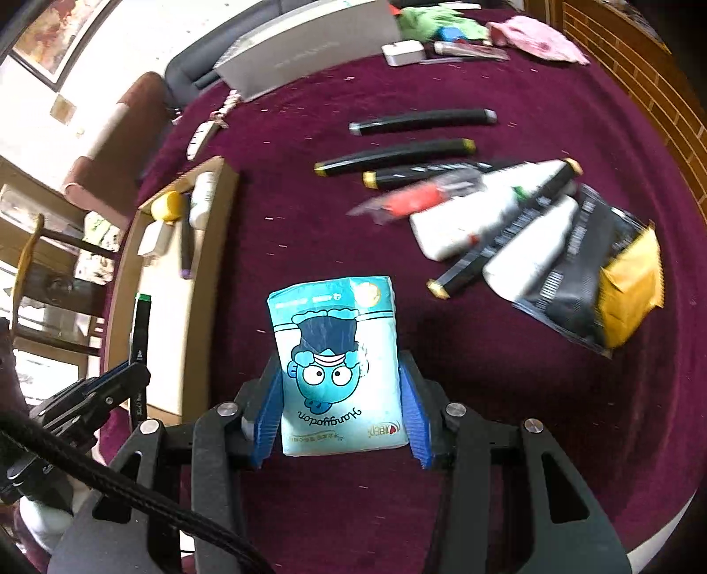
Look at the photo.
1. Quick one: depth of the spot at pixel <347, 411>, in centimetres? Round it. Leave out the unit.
10
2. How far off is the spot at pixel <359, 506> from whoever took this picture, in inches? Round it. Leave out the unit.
6
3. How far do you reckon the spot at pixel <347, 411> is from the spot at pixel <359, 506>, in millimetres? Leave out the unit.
124
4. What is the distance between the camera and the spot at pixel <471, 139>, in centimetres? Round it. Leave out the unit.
20
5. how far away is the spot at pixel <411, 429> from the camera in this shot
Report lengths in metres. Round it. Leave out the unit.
0.09
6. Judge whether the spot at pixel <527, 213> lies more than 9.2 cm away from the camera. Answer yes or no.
Yes
